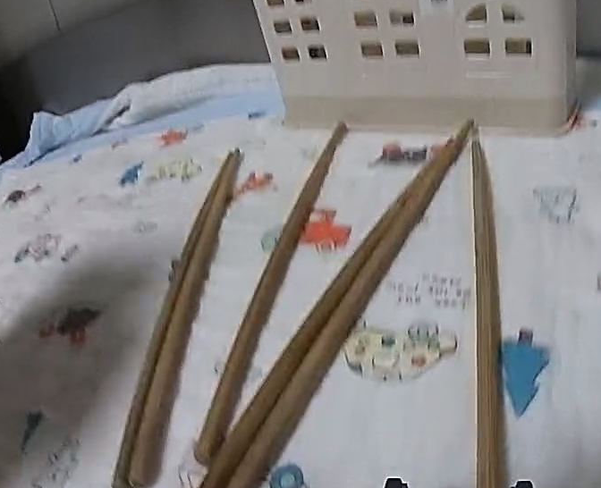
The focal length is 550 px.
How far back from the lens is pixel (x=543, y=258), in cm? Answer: 20.1 cm.
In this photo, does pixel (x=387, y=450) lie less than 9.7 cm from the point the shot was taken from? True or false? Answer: False.
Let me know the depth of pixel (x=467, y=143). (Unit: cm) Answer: 29.1 cm.
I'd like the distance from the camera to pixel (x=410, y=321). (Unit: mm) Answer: 195 mm.
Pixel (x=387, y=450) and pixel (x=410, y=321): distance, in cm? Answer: 5.4 cm.
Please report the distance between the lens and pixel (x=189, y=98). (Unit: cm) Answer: 47.6 cm.
